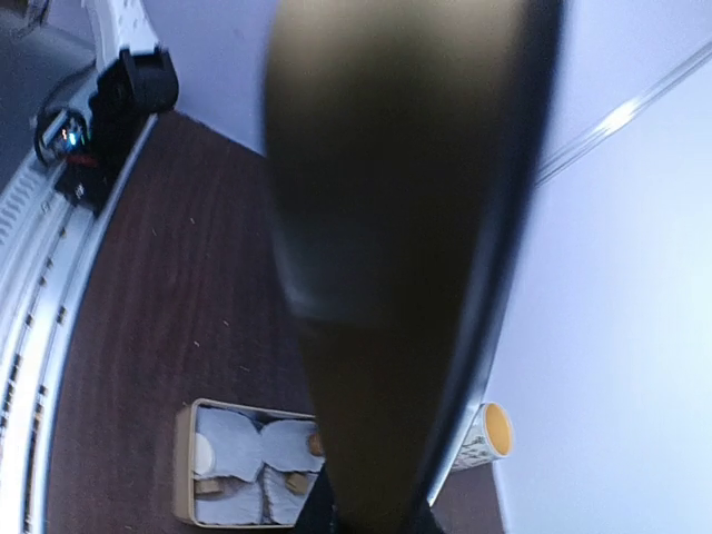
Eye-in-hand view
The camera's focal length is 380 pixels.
I need to know: is point column 562, row 315 over 1000 mm from the camera? Reply YES or NO.
NO.
What's the camera depth reading for point column 255, row 41?
508 mm.
From where this photo was taken, how far away is point column 190, row 358?
359 mm.
